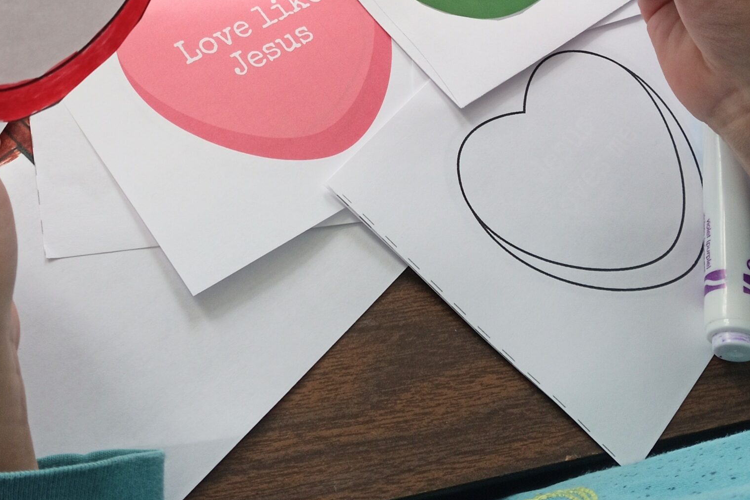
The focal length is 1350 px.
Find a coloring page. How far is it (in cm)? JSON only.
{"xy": [561, 228], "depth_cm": 42.4}
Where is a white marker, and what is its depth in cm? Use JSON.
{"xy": [732, 257], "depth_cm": 41.6}
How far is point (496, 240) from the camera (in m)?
0.418
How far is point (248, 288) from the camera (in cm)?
40.1
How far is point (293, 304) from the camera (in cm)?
40.1
